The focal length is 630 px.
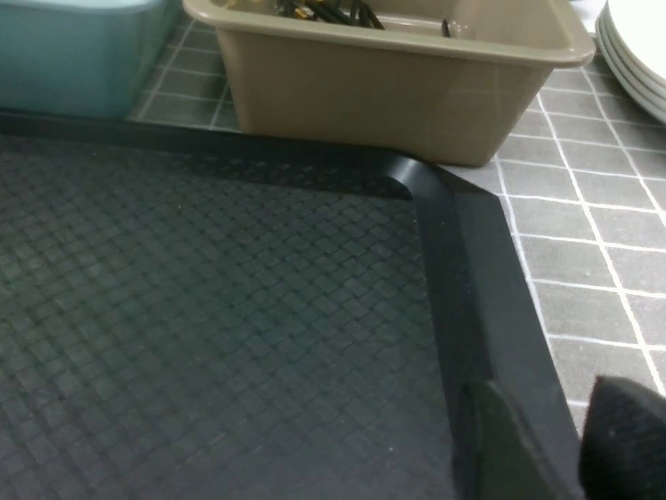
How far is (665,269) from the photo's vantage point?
1.162ft

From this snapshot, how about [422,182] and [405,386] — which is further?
[422,182]

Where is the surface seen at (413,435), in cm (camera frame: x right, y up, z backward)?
(3.2, -7.4, -24.9)

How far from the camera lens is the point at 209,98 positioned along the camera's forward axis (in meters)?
0.450

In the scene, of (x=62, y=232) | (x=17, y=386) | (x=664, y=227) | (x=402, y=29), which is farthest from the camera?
(x=402, y=29)

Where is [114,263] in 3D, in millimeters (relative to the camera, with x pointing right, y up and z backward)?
(-106, -7, -304)

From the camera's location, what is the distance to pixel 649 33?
556 millimetres

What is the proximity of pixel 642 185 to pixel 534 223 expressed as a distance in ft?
0.316

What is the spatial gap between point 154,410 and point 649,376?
0.724ft

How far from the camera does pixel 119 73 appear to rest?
0.387m

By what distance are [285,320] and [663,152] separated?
32.1 cm

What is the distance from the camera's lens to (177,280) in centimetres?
30.0

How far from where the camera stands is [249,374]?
0.262 m

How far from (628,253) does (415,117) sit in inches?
5.67

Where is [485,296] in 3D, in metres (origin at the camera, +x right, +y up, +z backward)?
(0.067, -0.021, -0.280)

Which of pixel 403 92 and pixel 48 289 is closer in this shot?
pixel 48 289

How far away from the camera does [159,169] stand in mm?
368

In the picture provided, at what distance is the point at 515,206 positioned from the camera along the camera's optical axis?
1.271 feet

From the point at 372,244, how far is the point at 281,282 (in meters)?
0.058

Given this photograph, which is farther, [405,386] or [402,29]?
[402,29]

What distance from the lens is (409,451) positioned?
9.56 inches

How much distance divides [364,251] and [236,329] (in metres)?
0.086

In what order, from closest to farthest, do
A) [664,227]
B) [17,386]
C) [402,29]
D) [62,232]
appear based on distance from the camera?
[17,386] → [62,232] → [664,227] → [402,29]
